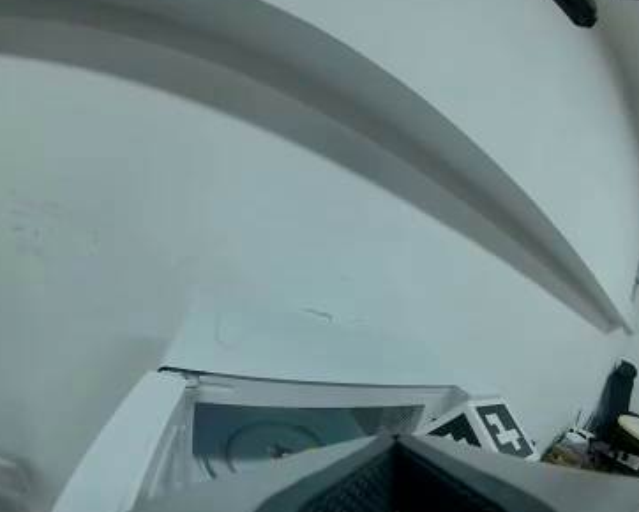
depth of point (613,249)
(Unit: metres) Format: JSON
Answer:
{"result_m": 0.926}
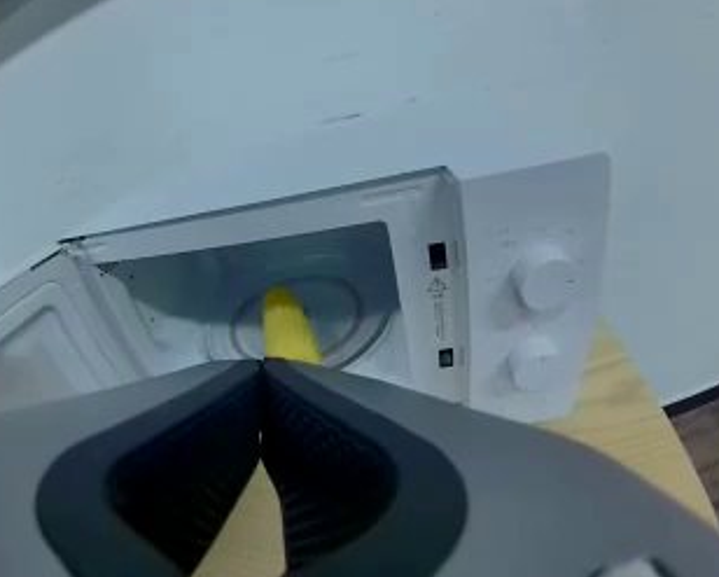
depth of point (274,8)
(Unit: metres) Format: JSON
Answer:
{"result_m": 0.423}
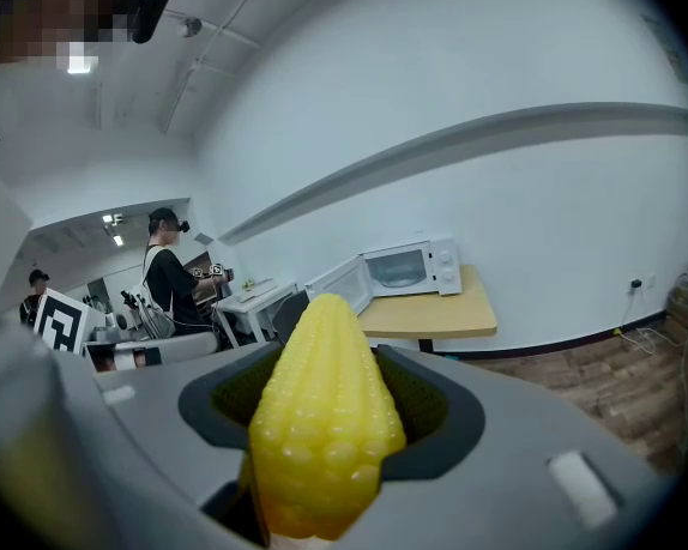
depth of point (381,114)
(Unit: metres) Format: JSON
Answer:
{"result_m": 0.761}
